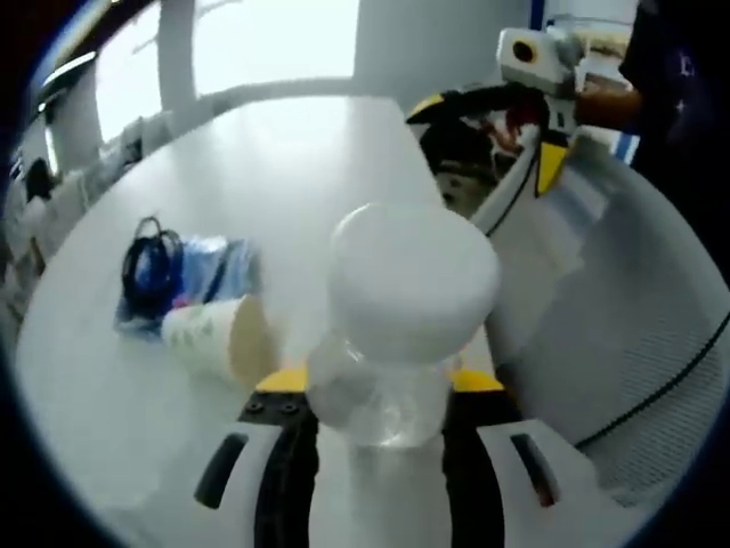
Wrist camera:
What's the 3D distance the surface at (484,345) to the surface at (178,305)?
approx. 12.4 inches
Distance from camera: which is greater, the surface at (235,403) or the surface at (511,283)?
the surface at (511,283)
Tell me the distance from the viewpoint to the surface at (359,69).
approx. 63.2 inches
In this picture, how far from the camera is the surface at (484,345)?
approx. 8.4 inches
